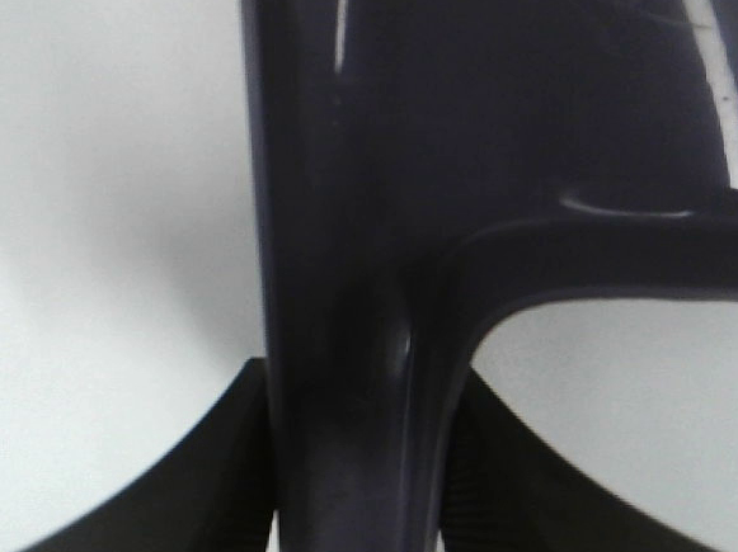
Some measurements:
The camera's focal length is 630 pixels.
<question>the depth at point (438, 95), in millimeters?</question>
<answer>It's 108 millimeters away.</answer>
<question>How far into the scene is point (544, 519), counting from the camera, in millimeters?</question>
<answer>Roughly 71 millimeters from the viewpoint.</answer>
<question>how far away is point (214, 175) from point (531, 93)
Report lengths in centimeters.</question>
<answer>I get 6.0 centimeters.</answer>
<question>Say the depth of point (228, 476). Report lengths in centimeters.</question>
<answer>8.0 centimeters, roughly.</answer>
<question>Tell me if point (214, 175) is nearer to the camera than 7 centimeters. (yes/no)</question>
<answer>No.</answer>
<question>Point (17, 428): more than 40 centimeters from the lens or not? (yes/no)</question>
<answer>No.</answer>
